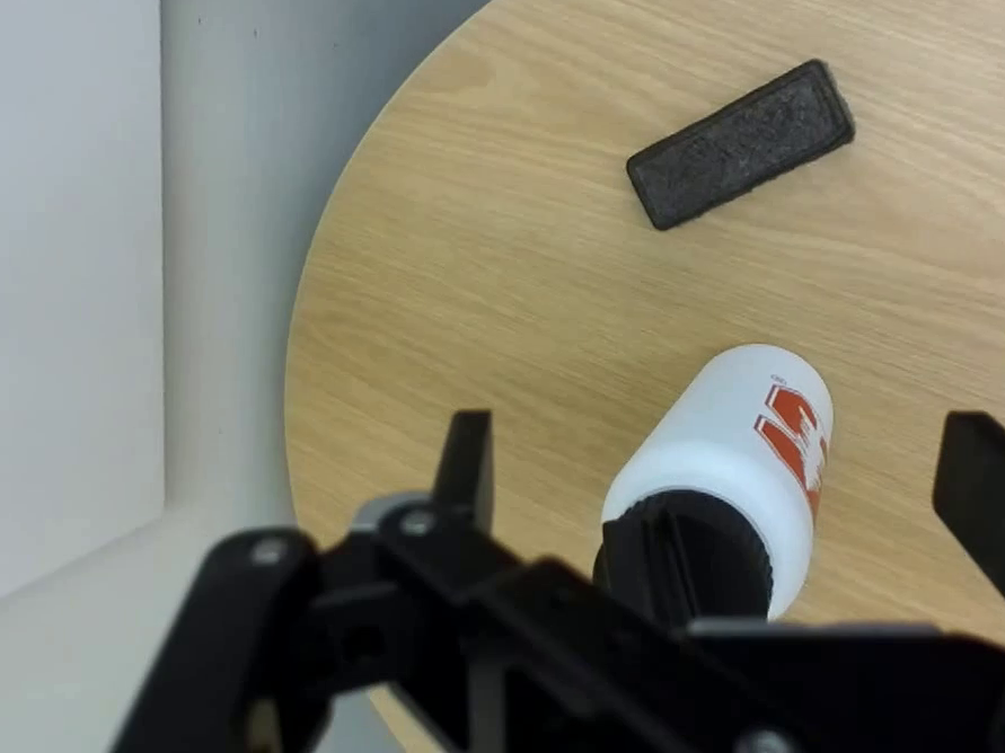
1. the dark eraser, width
I need it in cm. Leave out the unit.
4.8
2. Which is the more distant of the dark eraser and the black lid?
dark eraser
3. What is the distance between the camera and the bottle seen at 708,514, in cm? Leave out the unit.
31.3
4. What would the dark eraser measure tip to tip, in cm? Leave out the unit.
12.3
5. How far do you reckon the black lid seen at 682,563 is from the dark eraser seen at 783,125, in cm? Leave out the unit.
27.0
